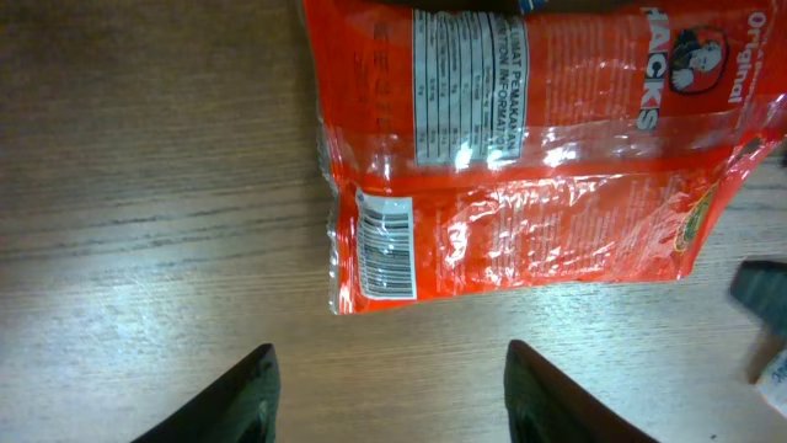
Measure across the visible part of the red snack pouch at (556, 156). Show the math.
True size ~ 14.1 cm
Endpoints: (324, 156), (763, 156)
Size in the image = 763 - 324 = 439 px
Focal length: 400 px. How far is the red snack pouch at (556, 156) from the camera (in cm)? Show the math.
Distance = focal length * true size / size in the image = 400 * 14.1 / 439 = 12.8 cm
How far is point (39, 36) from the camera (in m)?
0.121
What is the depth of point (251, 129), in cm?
14.0
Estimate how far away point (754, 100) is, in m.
0.117
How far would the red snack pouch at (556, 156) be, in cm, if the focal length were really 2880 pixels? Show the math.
Distance = focal length * true size / size in the image = 2880 * 14.1 / 439 = 92.5 cm
